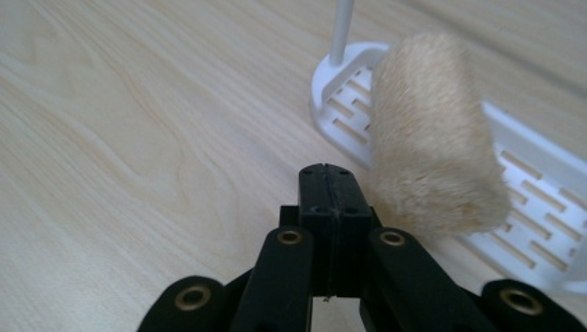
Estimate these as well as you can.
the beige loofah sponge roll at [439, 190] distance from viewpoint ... 4.1 inches
